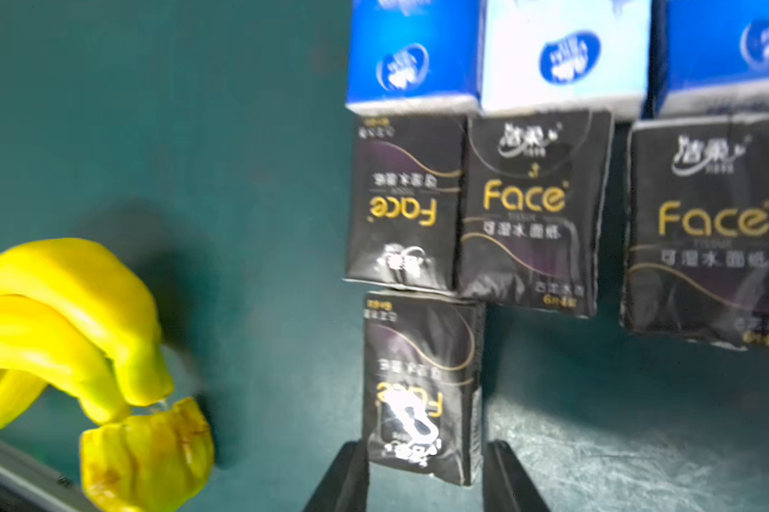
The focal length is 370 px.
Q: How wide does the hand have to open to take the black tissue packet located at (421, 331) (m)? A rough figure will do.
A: 0.04 meters
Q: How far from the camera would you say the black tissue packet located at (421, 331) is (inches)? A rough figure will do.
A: 5 inches
